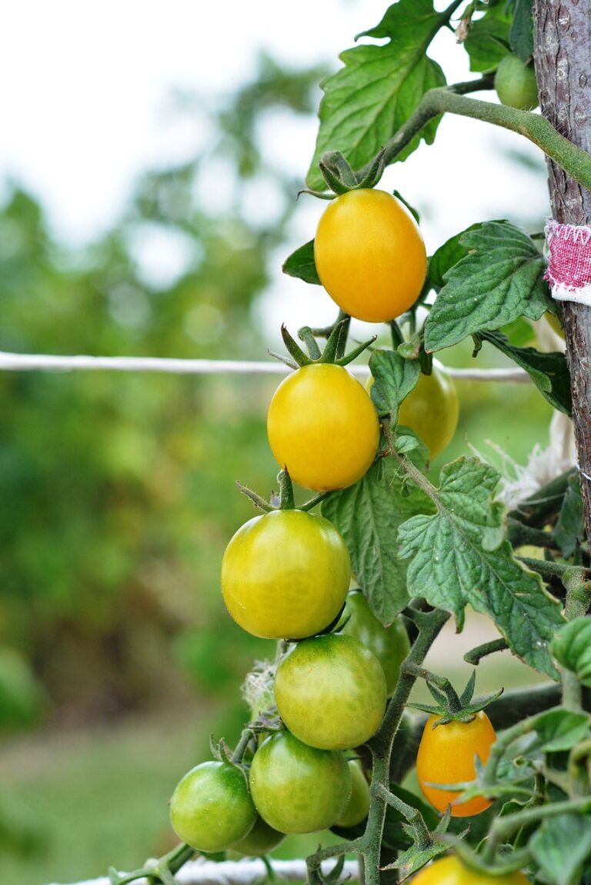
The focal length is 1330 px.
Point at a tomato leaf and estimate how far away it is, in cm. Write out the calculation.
Position in the image: (478, 563)
Edge pixels: (435, 494), (552, 676)
Apparent span = √((552 - 435)² + (676 - 494)²) = 216 px
Real span ≈ 5.7 cm
Distance = focal length × real span / apparent span = 1330 × 5.7 / 216 = 35.1 cm
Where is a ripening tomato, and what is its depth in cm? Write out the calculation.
Position in the image: (370, 255)
Edge pixels: (352, 191), (386, 318)
Apparent span = √((386 - 352)² + (318 - 191)²) = 131 px
Real span ≈ 3.7 cm
Distance = focal length × real span / apparent span = 1330 × 3.7 / 131 = 37.6 cm
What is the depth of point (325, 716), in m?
0.36
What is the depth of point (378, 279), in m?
0.37
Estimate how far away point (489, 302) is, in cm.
36.7
